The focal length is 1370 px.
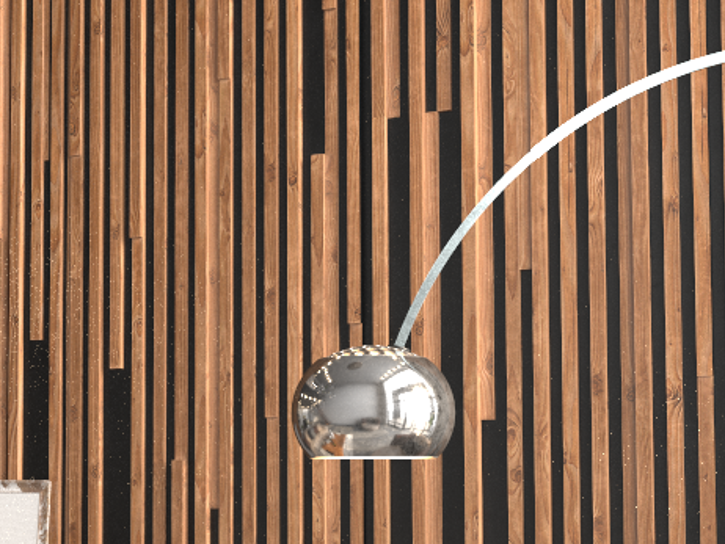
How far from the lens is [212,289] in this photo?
4652 mm

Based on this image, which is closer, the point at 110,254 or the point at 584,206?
the point at 584,206

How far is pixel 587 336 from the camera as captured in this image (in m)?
4.21

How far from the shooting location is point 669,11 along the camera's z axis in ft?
14.0

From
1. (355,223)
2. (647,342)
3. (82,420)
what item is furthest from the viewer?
(82,420)

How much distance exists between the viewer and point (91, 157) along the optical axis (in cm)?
487

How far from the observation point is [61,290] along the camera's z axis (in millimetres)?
4862

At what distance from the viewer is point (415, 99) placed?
4.47m

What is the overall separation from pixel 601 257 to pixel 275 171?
3.66ft

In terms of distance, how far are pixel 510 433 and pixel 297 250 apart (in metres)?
0.93

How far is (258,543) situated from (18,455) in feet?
3.23

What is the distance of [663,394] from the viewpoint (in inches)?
162

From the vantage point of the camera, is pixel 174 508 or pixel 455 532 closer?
pixel 455 532

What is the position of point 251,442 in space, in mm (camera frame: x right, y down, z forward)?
(-365, 566, 4516)

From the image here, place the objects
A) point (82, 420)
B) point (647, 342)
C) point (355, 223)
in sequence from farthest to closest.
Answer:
point (82, 420) > point (355, 223) > point (647, 342)

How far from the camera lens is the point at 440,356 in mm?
4348

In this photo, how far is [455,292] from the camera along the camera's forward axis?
4.37 m

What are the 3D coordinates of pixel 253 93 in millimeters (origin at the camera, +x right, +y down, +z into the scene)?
(-371, -599, 4693)

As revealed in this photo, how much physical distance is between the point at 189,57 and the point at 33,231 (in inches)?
33.1

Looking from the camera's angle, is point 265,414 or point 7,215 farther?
point 7,215

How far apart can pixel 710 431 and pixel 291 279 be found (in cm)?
139

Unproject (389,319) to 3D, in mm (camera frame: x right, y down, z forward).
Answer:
(85, 153, 4431)

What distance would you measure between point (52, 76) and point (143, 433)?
4.46ft
